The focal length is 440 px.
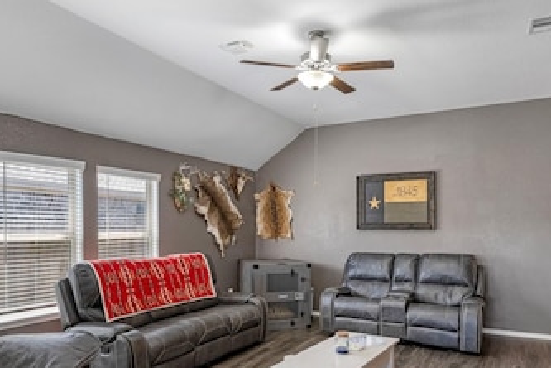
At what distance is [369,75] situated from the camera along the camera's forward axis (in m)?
4.45

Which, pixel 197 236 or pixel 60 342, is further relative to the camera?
pixel 197 236

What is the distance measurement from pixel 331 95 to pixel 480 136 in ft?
6.21

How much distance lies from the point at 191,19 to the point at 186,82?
4.07ft

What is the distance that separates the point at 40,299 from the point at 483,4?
4.32m

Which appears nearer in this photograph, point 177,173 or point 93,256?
point 93,256

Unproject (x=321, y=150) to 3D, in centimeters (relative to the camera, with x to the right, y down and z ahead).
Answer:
(68, -45, 639)

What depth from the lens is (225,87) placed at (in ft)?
15.8

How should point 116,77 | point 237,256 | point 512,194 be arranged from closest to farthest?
point 116,77, point 512,194, point 237,256

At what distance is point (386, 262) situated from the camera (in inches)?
212

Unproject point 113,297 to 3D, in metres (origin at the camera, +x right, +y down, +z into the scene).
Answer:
(-1.38, 0.99, 3.71)

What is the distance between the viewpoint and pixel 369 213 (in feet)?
19.3

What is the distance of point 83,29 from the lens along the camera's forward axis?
3397mm

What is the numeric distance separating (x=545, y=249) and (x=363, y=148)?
2.52 meters

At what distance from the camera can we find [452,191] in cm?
544

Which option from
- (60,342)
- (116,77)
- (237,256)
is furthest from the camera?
(237,256)

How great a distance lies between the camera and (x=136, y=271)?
4.07 m

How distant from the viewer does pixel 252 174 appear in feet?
22.3

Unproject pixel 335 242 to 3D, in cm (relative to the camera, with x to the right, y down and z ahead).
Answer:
(85, 86, 615)

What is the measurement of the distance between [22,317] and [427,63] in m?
4.25

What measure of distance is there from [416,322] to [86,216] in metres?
3.59

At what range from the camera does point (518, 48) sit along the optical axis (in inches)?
147
